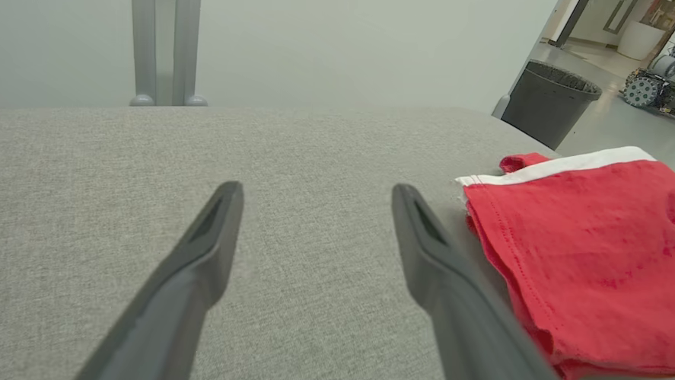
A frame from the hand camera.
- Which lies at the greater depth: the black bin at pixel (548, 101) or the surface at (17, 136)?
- The black bin at pixel (548, 101).
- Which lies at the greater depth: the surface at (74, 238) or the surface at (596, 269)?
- The surface at (596, 269).
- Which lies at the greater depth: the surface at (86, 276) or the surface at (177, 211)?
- The surface at (177, 211).
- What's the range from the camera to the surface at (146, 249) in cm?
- 19.9 centimetres.
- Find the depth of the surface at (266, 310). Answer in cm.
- 19.3 centimetres.
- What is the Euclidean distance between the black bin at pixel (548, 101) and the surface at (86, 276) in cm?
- 132.9 centimetres.
